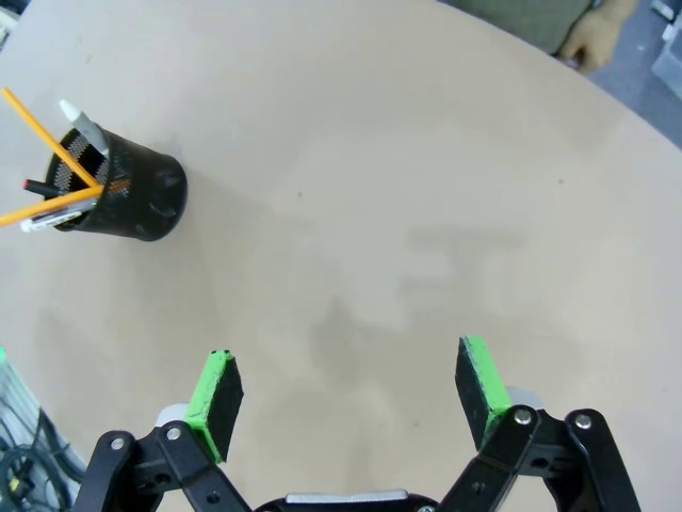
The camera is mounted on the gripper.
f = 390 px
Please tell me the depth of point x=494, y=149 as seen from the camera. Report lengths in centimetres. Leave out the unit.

26.2

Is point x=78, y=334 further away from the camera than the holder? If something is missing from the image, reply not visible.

Yes.

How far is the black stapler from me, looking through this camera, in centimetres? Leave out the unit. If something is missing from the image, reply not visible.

not visible

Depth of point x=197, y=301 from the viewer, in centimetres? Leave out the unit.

30.8

